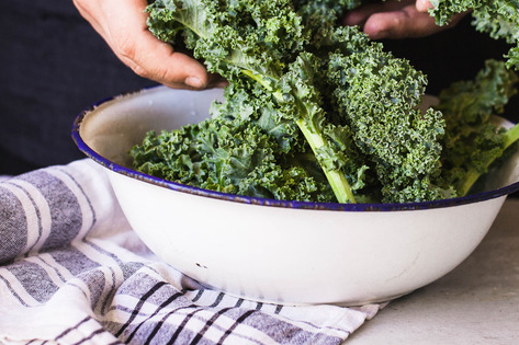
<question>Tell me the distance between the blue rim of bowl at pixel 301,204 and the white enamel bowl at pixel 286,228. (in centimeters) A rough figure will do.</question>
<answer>3</answer>
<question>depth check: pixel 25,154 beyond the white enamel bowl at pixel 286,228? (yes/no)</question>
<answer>yes</answer>
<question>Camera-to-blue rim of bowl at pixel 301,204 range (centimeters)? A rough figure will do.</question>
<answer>86</answer>
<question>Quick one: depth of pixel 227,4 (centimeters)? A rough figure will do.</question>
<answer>95</answer>
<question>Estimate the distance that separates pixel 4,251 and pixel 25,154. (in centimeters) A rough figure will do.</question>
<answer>37</answer>
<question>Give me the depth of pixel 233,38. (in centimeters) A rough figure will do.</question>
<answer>91</answer>
